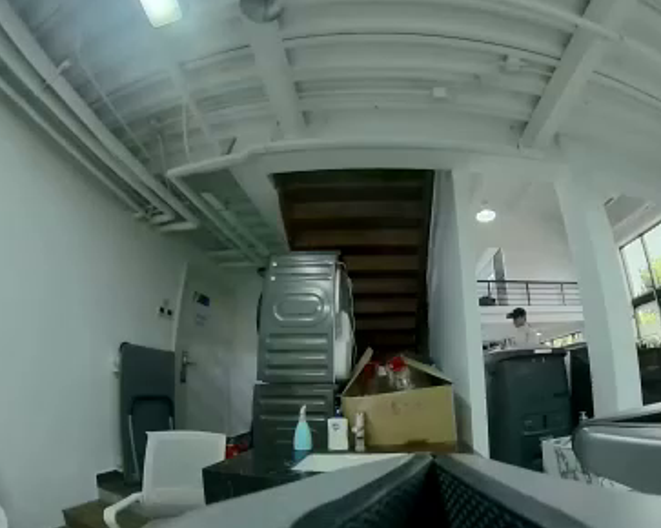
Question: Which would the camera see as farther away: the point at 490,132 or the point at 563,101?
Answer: the point at 490,132

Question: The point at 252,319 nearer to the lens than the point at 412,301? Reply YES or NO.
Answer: NO

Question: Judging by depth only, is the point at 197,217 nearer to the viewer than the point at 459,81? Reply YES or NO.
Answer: NO

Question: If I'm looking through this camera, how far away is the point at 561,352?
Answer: 1.25 meters

